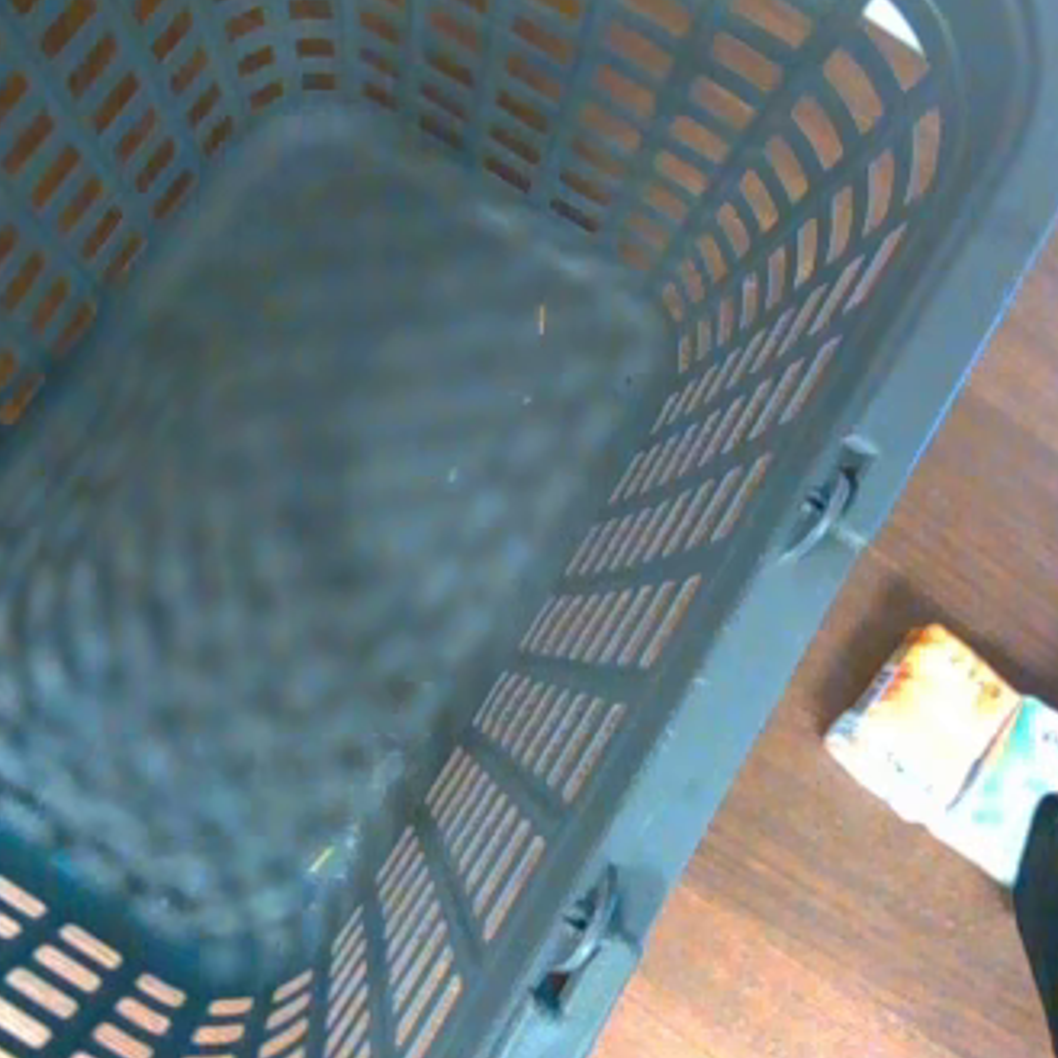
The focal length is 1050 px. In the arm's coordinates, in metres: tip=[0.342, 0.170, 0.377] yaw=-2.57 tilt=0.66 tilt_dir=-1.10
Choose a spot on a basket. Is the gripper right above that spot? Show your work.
Basket: at (226, 329)
Where the gripper would land: (440, 736)
Error right in the image ~ -0.103 m
Error up in the image ~ 0.182 m
Image right, in the arm's axes = (cos(yaw), sin(yaw)) = (cos(-2.57), sin(-2.57)) = (-0.841, -0.541)
Image up, in the arm's axes = (-sin(yaw), cos(yaw)) = (0.541, -0.841)
Move = error right * image right + error up * image up = -0.103 * (-0.841, -0.541) + 0.182 * (0.541, -0.841) = (0.185, -0.097) m
Target = tip + move = (0.342, 0.170) + (0.185, -0.097) = (0.527, 0.073) m
Length of the move = sqrt(0.185**2 + (-0.097)**2) = 0.209 m
Lined up (within 0.02 m)? 0.209 >= 0.02, so no
